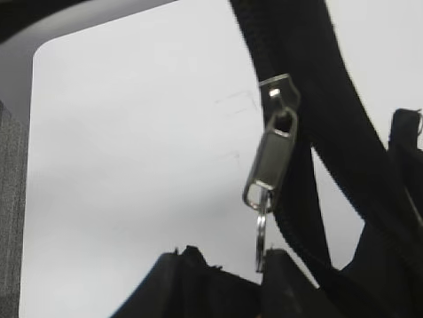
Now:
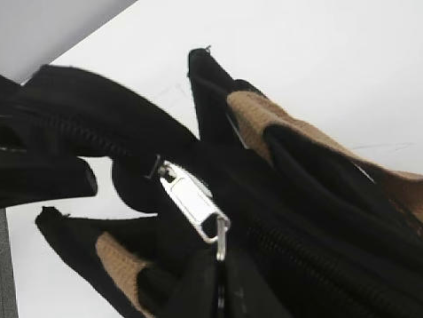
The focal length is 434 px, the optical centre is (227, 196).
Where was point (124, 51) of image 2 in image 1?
[195, 37]
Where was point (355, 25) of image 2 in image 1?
out of view
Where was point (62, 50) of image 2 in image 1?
[125, 12]
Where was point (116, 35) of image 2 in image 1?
[189, 16]
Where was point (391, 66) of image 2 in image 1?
out of view
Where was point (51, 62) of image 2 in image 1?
[109, 21]
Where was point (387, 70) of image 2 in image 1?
out of view
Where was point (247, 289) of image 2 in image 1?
on the gripper
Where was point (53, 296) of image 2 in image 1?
[63, 281]
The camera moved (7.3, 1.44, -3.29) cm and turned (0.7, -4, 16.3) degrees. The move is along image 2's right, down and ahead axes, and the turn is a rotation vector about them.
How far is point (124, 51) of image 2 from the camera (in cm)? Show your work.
Match in image 1: (195, 37)
Lens distortion: small
Corrected for the turn = (195, 37) rotated by (-0.7, 4, -16.3) degrees = (183, 55)
Shift in x = 183 - 124 = 59 px
Pixels from centre = 183 - 227 = -44 px
Depth = (focal length * move right - pixels from centre * move ahead) / shift = (434 * 7.3 - (-44) * (-3.29)) / 59 = (3168.2 - 144.76) / 59 = 3023.44 / 59 = 51.2 cm
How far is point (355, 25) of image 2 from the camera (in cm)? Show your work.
Match in image 1: out of view, so can't triangulate
Estimated depth ≈ 38.3 cm
